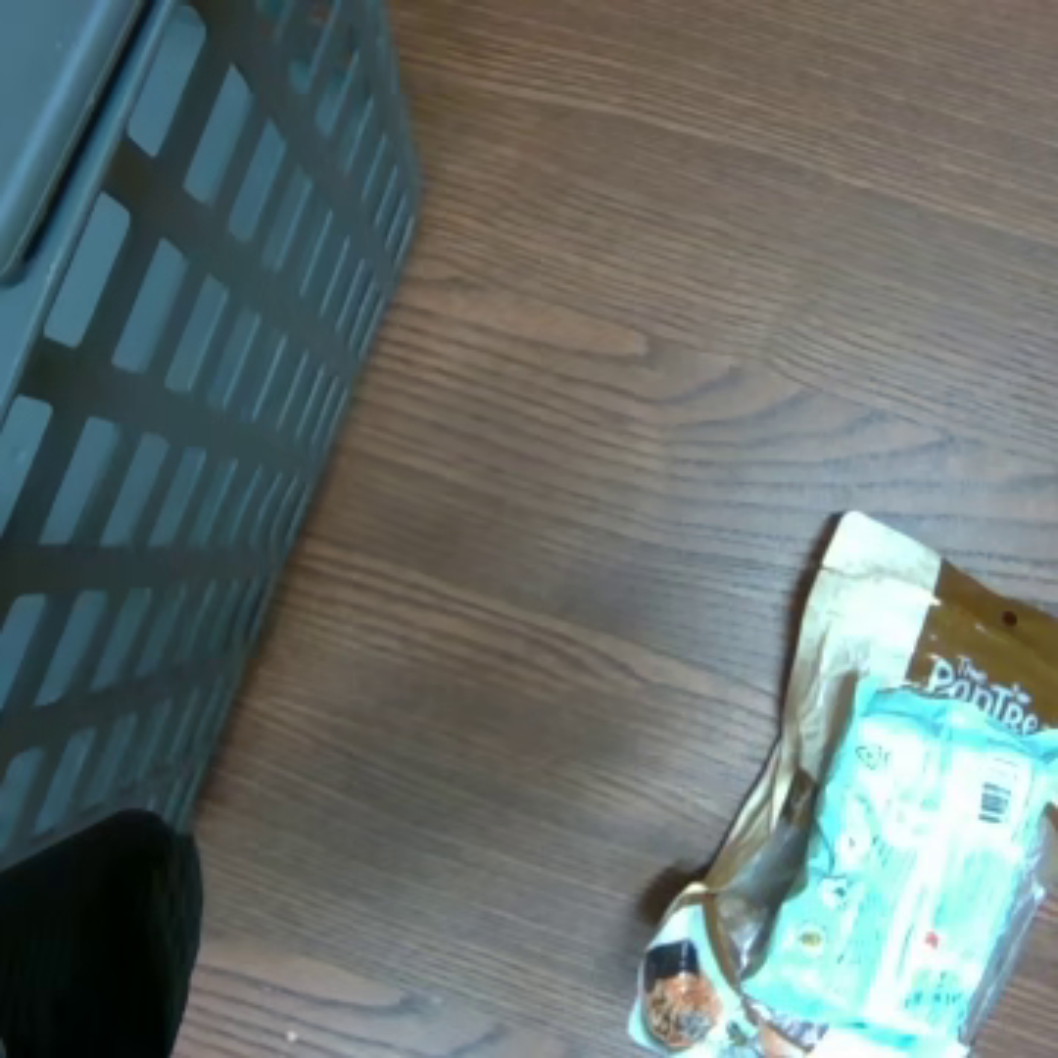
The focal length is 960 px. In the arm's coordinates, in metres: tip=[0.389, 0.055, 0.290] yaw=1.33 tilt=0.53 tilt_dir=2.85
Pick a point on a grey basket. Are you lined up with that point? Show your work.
Grey basket: at (116, 368)
Spot straight below the gripper: (613, 666)
Gap right in the image ≈ -0.101 m
Gap up in the image ≈ 0.072 m
Image right, in the arm's axes = (cos(yaw), sin(yaw)) = (cos(1.33), sin(1.33)) = (0.238, 0.971)
Image up, in the arm's axes = (-sin(yaw), cos(yaw)) = (-0.971, 0.238)
Move = gap right × image right + gap up × image up = -0.101 × (0.238, 0.971) + 0.072 × (-0.971, 0.238) = (-0.094, -0.081) m
New position = tip + move = (0.389, 0.055) + (-0.094, -0.081) = (0.295, -0.026) m
Distance to move = √((-0.094)² + (-0.081)²) = 0.124 m
Lined up (within 0.02 m)? 0.124 ≥ 0.02, so no
